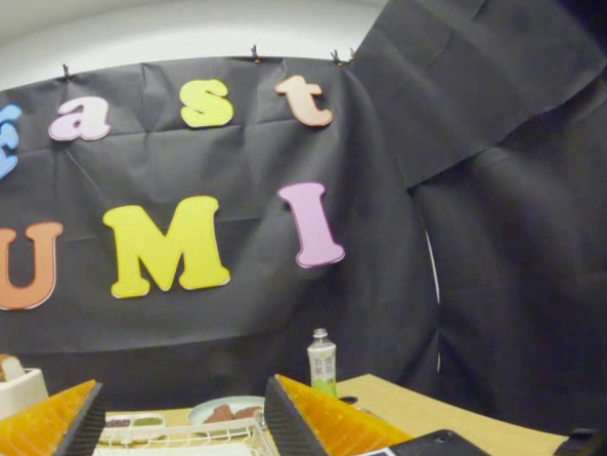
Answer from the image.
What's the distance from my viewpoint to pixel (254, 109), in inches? 46.4 in.
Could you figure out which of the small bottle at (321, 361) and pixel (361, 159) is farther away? Pixel (361, 159).
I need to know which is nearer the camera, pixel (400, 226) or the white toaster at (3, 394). The white toaster at (3, 394).
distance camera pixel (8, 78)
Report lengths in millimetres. 969 mm.
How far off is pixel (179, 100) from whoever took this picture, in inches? 41.9 in.
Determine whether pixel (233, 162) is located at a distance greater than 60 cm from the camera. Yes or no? Yes.
